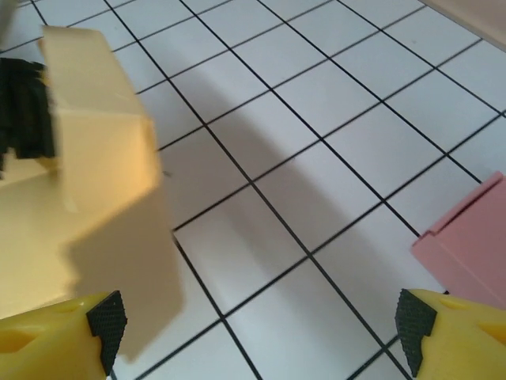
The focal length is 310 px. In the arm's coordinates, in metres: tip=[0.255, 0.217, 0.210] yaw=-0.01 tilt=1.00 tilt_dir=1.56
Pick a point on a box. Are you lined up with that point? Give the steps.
Box: at (87, 158)
Where the gripper would land if it went straight down: (260, 353)
Gap right in the image: about -0.076 m
Gap up in the image: about 0.068 m
Image right, in the arm's axes = (cos(yaw), sin(yaw)) = (cos(-0.01), sin(-0.01)) = (1.000, -0.010)
Image up, in the arm's axes = (-sin(yaw), cos(yaw)) = (0.010, 1.000)
Move = gap right * image right + gap up * image up = -0.076 * (1.000, -0.010) + 0.068 * (0.010, 1.000) = (-0.075, 0.069) m
New position = tip + move = (0.255, 0.217) + (-0.075, 0.069) = (0.180, 0.286) m
Distance to move = sqrt((-0.075)^2 + 0.069^2) = 0.102 m
Lined up (within 0.02 m)? 0.102 >= 0.02, so no
